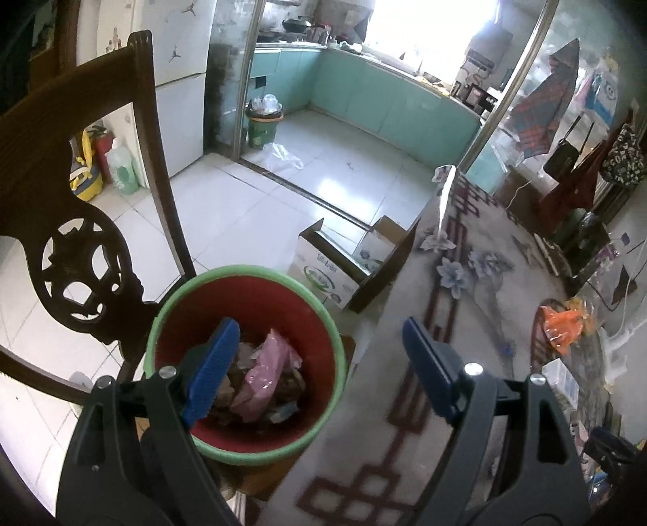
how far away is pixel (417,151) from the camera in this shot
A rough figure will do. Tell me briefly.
The range from the camera to pixel (417,151) is 90 in.
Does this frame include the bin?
Yep.
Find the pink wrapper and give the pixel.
(263,376)
